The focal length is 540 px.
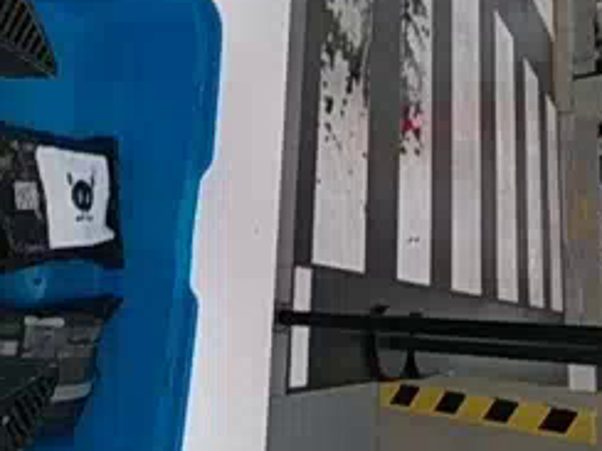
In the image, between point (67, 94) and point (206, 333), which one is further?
point (206, 333)

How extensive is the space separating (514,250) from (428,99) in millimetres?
1853

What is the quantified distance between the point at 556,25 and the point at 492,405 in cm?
536.8

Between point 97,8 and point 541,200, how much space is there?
5412 millimetres

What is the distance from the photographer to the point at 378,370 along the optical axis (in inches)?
91.06

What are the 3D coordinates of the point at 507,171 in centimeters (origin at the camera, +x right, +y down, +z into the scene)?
(157.1, -42.1, 428.5)

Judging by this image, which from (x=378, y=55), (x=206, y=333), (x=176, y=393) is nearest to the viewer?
(x=176, y=393)

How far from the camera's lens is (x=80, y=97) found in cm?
34.6

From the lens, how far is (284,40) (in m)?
0.559

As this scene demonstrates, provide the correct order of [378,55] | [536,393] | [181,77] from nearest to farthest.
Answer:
1. [181,77]
2. [536,393]
3. [378,55]

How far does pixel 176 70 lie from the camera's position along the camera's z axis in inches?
14.13

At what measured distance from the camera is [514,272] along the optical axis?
430.4 centimetres

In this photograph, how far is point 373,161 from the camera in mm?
2432

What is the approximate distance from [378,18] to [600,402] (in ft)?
6.134

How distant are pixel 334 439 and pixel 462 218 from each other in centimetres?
180.3

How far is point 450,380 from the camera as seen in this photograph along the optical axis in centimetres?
246.0

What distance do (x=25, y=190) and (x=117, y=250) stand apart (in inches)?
3.47

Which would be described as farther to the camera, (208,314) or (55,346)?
(208,314)

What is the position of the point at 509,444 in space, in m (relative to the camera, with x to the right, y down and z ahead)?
(0.746, 0.794, 2.019)

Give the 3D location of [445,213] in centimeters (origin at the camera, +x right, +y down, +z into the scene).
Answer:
(80.9, -7.2, 313.8)

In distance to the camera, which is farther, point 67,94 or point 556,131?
point 556,131

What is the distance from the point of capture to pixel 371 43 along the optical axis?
2480 millimetres

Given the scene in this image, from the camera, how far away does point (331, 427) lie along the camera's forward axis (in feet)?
6.639
